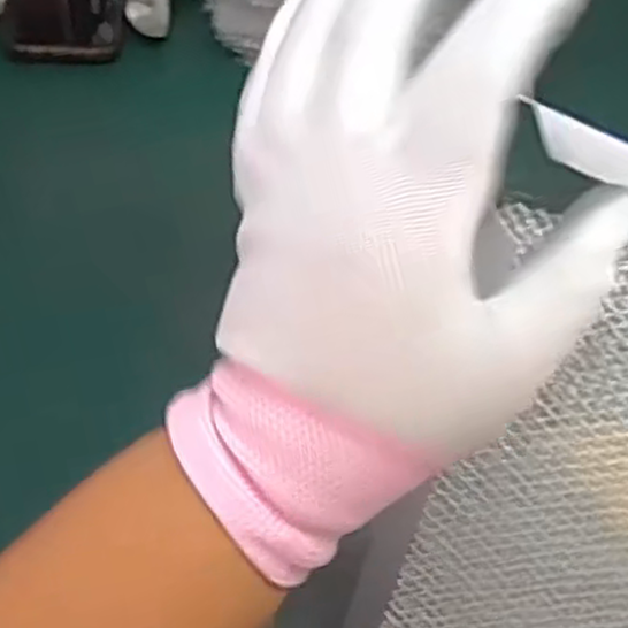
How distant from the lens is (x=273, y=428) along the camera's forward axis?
0.739ft

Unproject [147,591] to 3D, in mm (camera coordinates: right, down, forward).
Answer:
(-54, 90, 283)

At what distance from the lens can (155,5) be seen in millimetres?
661

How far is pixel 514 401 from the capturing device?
232mm

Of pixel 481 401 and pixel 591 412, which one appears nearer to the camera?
pixel 481 401

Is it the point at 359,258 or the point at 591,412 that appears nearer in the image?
the point at 359,258

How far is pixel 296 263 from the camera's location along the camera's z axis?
0.221m

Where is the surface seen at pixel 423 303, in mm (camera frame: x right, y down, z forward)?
(26, -2, 215)

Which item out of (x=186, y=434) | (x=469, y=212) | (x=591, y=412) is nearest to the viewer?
(x=469, y=212)

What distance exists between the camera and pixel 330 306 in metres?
0.216

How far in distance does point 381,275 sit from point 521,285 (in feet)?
0.125

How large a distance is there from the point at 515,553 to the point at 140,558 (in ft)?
0.422

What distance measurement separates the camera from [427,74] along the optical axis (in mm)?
214

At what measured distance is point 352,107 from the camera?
218mm

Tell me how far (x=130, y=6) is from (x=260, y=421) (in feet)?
1.671

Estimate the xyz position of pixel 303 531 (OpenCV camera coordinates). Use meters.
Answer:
(-0.003, 0.057, 0.229)

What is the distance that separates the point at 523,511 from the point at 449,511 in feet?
0.081

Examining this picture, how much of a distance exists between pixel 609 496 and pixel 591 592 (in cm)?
3.9

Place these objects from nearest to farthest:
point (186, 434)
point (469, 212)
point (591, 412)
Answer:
point (469, 212)
point (186, 434)
point (591, 412)

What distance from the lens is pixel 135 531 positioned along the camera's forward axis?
28.4 cm

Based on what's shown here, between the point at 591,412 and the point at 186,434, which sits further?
the point at 591,412

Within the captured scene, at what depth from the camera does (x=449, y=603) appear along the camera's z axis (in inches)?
12.58
